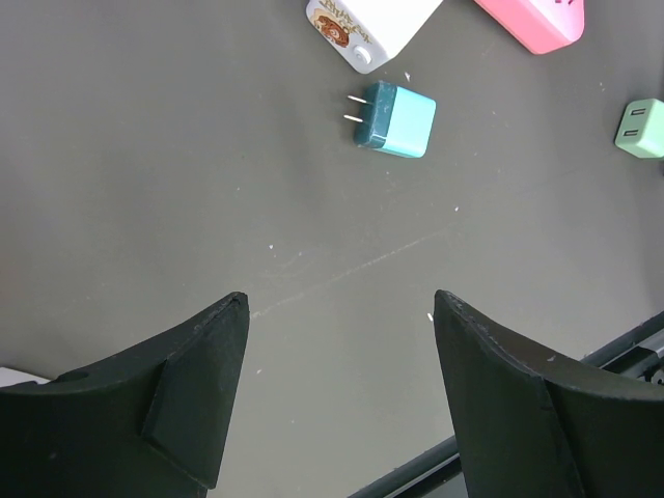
If the cube @ (639, 137) and the teal plug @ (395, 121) swapped places, which way would the teal plug have to move across the image, left or right?
right

After a quarter turn clockwise, is the teal plug below or above the cube @ (639, 137)?
above

